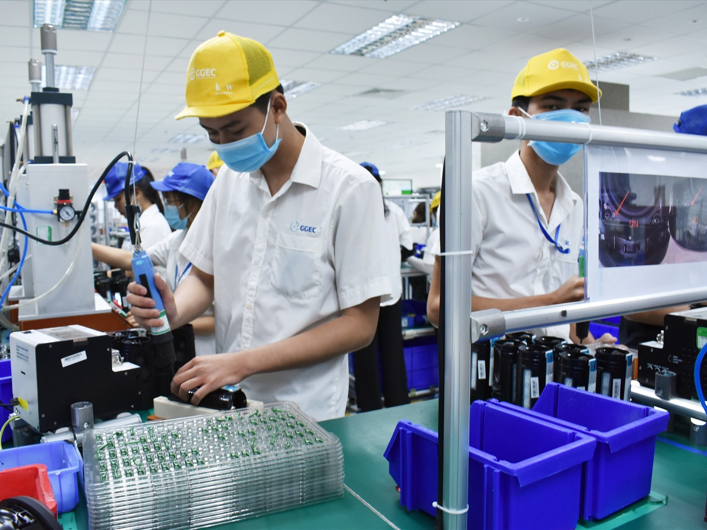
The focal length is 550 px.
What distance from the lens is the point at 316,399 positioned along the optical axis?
4.70 feet

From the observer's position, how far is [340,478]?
906 millimetres

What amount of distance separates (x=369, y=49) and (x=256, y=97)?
16.7ft

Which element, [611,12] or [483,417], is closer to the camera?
[483,417]

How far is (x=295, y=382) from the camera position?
1415 millimetres

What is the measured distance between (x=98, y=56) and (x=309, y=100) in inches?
124

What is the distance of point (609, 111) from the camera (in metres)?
5.33

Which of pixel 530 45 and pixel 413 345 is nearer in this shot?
pixel 413 345

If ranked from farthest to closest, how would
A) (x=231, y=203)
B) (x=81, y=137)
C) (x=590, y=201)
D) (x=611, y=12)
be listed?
(x=81, y=137)
(x=611, y=12)
(x=231, y=203)
(x=590, y=201)

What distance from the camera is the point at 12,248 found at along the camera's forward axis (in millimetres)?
2796

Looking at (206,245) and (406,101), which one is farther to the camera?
(406,101)

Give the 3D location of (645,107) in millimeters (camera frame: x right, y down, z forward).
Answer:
(4910, -2654, 9450)

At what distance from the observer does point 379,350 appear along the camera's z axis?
3532 millimetres

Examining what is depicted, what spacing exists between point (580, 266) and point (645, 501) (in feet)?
3.49

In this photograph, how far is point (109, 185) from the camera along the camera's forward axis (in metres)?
3.07

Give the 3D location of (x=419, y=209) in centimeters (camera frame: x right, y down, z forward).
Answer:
(79, -67, 662)

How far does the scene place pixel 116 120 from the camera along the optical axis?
8617 mm

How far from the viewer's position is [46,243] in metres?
1.46

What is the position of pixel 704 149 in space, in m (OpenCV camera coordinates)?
(0.59, -0.19, 0.95)

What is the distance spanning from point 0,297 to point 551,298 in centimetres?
212

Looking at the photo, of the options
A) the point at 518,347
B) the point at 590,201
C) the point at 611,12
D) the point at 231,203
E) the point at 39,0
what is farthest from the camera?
the point at 611,12

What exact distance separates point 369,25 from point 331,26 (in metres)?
0.35

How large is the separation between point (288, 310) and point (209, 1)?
3870 millimetres
